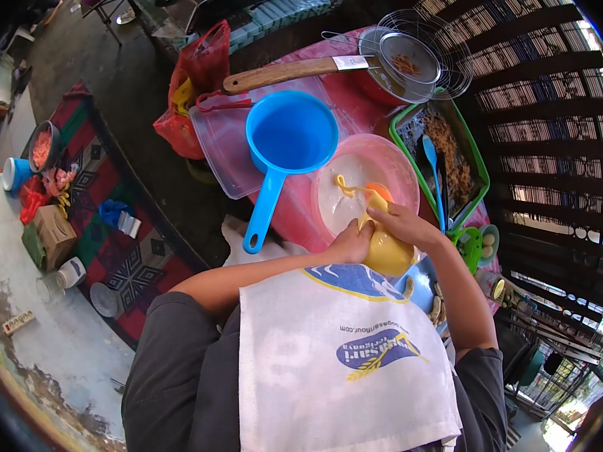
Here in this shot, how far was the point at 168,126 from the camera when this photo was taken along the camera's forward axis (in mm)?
383

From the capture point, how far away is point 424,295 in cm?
56.6

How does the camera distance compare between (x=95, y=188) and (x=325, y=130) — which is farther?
(x=95, y=188)

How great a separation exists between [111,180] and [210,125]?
1014mm

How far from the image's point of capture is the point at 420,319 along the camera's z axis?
20.8 centimetres

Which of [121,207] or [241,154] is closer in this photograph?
[241,154]

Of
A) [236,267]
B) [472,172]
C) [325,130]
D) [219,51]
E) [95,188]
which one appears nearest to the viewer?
[236,267]

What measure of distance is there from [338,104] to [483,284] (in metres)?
0.693

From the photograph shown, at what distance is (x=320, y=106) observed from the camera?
33.5 centimetres

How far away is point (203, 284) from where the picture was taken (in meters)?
0.265

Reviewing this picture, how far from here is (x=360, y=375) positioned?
146 millimetres

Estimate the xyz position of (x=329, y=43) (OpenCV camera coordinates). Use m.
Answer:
(0.070, -0.459, 0.444)

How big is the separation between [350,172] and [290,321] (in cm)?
37.9

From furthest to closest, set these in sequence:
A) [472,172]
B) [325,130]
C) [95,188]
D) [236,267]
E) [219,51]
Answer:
[95,188] > [472,172] > [219,51] > [325,130] > [236,267]

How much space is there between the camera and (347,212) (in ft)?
1.617

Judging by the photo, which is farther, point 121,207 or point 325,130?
point 121,207

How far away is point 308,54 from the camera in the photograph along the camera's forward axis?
16.88 inches

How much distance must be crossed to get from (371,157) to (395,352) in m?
0.421

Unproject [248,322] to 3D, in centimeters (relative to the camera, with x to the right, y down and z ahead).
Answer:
(-4.3, 7.9, 17.4)

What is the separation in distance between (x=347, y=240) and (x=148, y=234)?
1.152 metres

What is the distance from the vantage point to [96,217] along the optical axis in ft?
2.993

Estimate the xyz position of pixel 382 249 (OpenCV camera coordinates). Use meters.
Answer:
(0.122, 0.035, 0.330)

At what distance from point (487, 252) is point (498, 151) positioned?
2.724 feet
